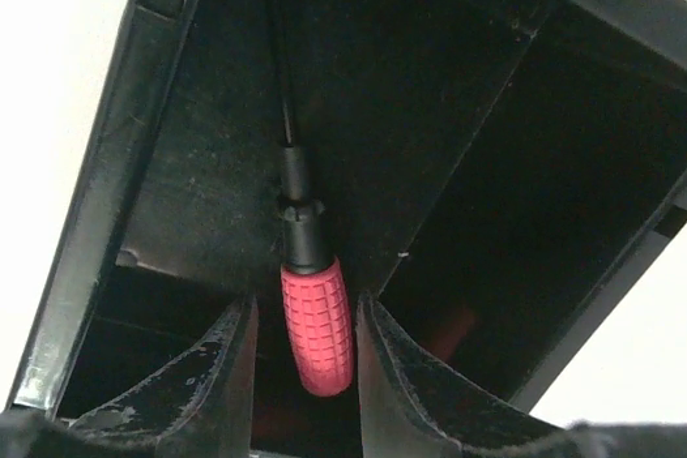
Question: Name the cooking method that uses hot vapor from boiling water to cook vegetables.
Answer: Steaming

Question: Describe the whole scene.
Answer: A tool with a textured pinkish-red handle, a black collar and a thin dark shaft lies in a black bin. Two dark gripper fingers reach in from the bottom edge, on either side of the handle. Bright white areas are visible outside the bin on the left and right.

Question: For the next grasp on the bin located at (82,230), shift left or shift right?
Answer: left

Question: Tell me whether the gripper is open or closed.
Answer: The gripper is open, with a gap between its two fingers.

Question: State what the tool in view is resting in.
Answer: The tool is lying in a black bin.

